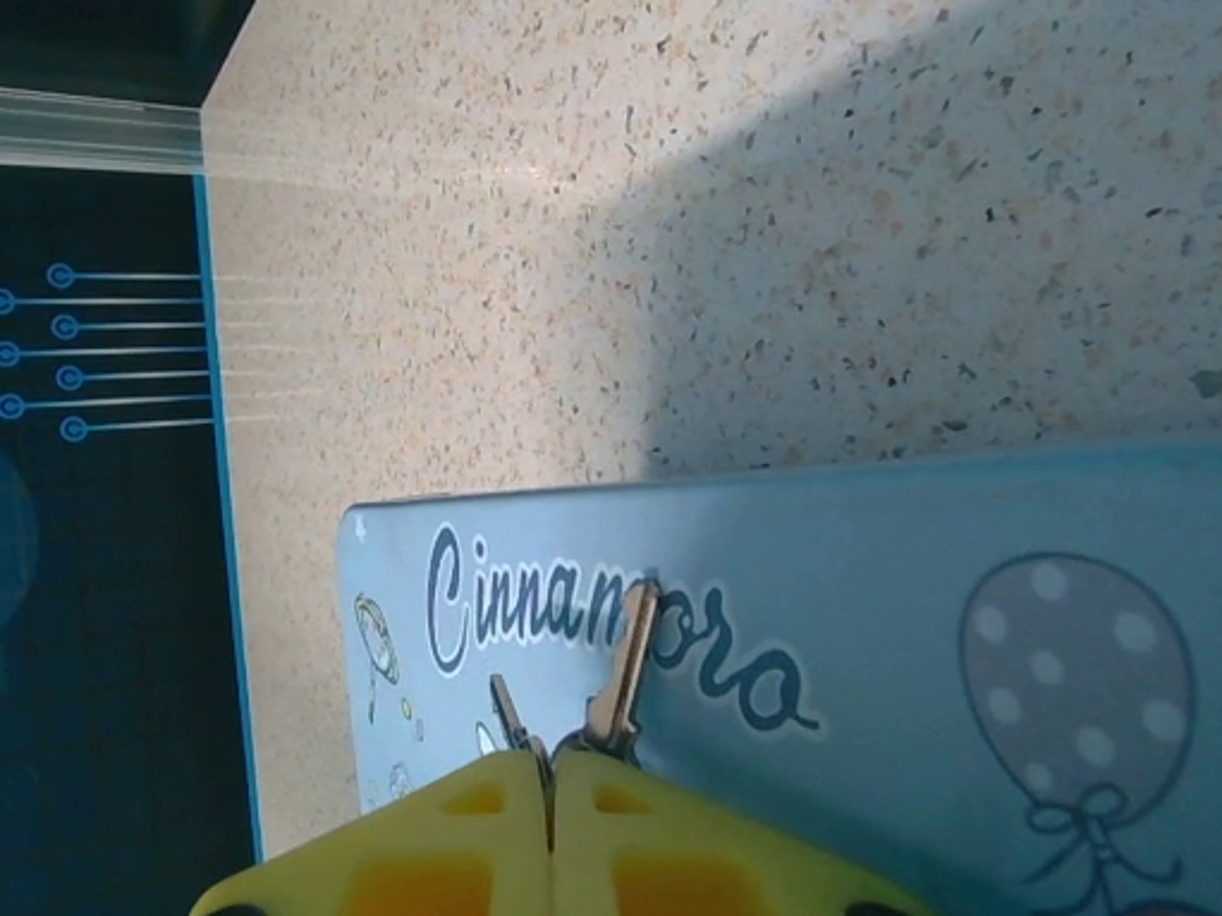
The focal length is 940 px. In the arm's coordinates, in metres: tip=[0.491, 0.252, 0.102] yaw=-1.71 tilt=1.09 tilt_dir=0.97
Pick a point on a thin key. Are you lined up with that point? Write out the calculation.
Thin key: pixel (613, 730)
Where the gripper would land, going straight down: (1072, 665)
Offset right in the picture ≈ -0.001 m
Offset up in the picture ≈ 0.006 m (measured in the arm's xy plane; from this camera angle, the point appears below the landing spot)
Picture right, in the arm's axes = (cos(yaw), sin(yaw)) = (cos(-1.71), sin(-1.71)) = (-0.139, -0.990)
Picture up, in the arm's axes = (-sin(yaw), cos(yaw)) = (0.990, -0.139)
Move = offset right * picture right + offset up * picture up = -0.001 * (-0.139, -0.990) + 0.006 * (0.990, -0.139) = (0.006, 0.000) m
New position = tip + move = (0.491, 0.252) + (0.006, 0.000) = (0.497, 0.252) m
Distance to move = sqrt(0.006^2 + 0.000^2) = 0.006 m
Lined up (within 0.02 m)? 0.006 < 0.02, so yes
